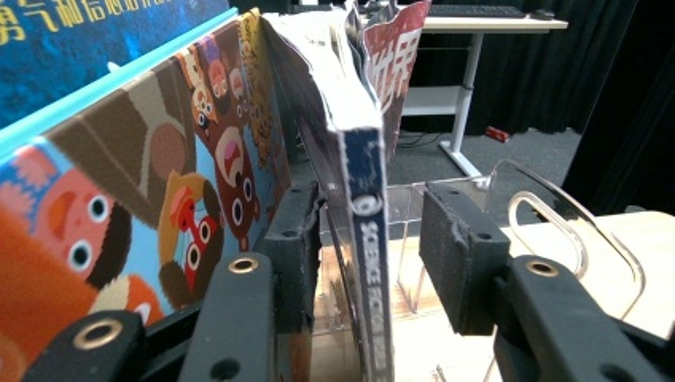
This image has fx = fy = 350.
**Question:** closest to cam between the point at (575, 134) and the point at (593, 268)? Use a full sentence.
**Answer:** In the comparison between the point at (575, 134) and the point at (593, 268), the closer to the camera is the point at (593, 268).

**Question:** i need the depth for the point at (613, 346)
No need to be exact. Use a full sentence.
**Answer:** The distance between the camera and the point at (613, 346) comes out to 49 mm.

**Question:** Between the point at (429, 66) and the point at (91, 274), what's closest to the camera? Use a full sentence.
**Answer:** Between the point at (429, 66) and the point at (91, 274), the one more in the foreground is the point at (91, 274).

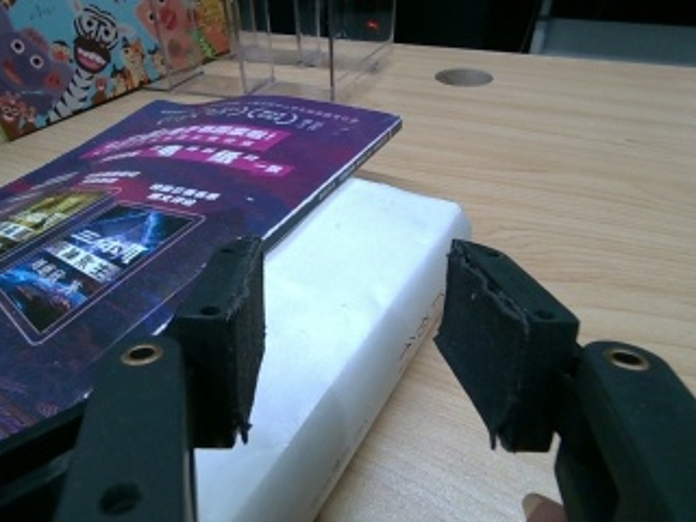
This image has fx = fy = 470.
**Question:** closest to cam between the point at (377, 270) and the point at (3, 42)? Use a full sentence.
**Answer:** In the comparison between the point at (377, 270) and the point at (3, 42), the closer to the camera is the point at (377, 270).

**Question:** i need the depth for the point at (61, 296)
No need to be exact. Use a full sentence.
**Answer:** The distance between the camera and the point at (61, 296) comes out to 141 mm.

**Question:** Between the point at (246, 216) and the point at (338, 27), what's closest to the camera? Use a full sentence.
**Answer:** Between the point at (246, 216) and the point at (338, 27), the one more in the foreground is the point at (246, 216).

